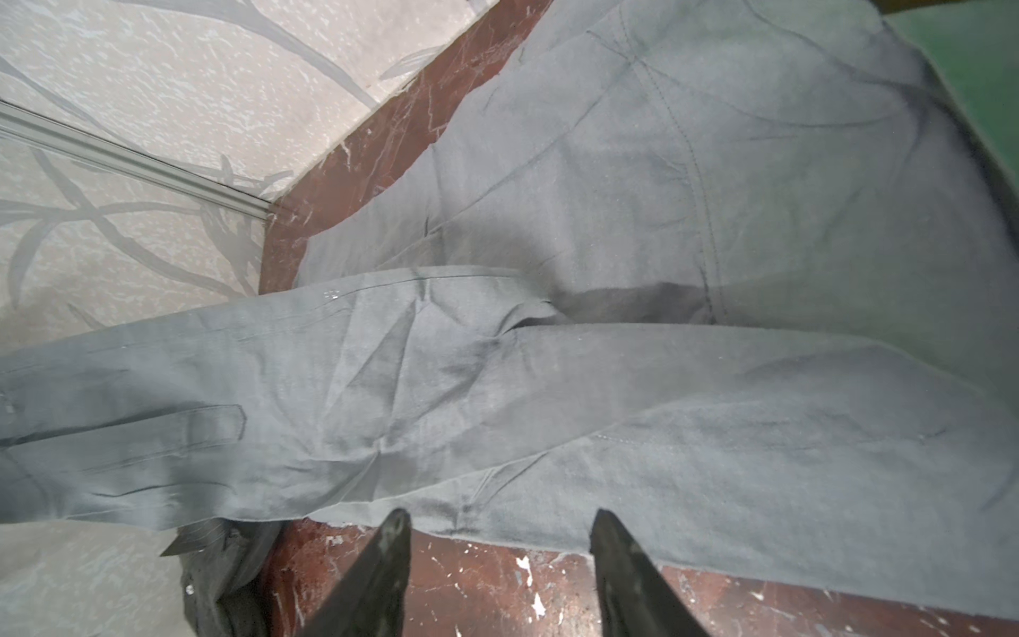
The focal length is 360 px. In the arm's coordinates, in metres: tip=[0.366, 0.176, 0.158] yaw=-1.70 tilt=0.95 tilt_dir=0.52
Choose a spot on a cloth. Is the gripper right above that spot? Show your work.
Cloth: pixel (815, 421)
Going straight down, the gripper lands at: (658, 463)
Gap right in the image ≈ 0.072 m
Gap up in the image ≈ 0.022 m
Image right, in the arm's axes = (cos(yaw), sin(yaw)) = (cos(-1.70), sin(-1.70)) = (-0.129, -0.992)
Image up, in the arm's axes = (-sin(yaw), cos(yaw)) = (0.992, -0.129)
Move = gap right * image right + gap up * image up = 0.072 * (-0.129, -0.992) + 0.022 * (0.992, -0.129) = (0.013, -0.074) m
Goal = tip + move = (0.366, 0.176) + (0.013, -0.074) = (0.379, 0.102) m
Length of the move = sqrt(0.013^2 + (-0.074)^2) = 0.075 m
Lined up (within 0.02 m)? 0.075 >= 0.02, so no
